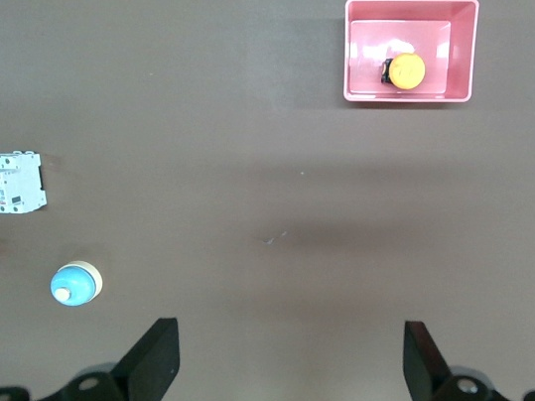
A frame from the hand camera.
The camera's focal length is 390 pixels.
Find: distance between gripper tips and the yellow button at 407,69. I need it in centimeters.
33.3

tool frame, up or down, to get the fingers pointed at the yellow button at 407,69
up

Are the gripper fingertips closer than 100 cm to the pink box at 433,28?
yes

